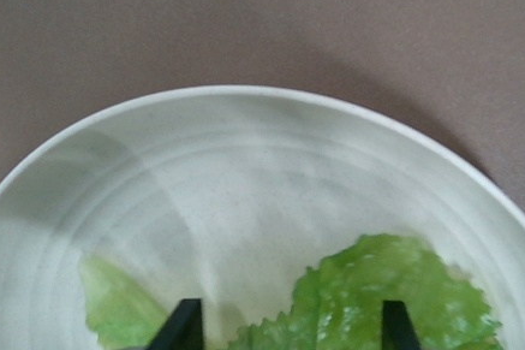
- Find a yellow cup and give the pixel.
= Can't see any yellow cup
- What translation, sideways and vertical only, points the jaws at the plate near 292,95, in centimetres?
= 0.2 to the right, then 8.4 up
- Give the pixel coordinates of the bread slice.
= No bread slice in this image
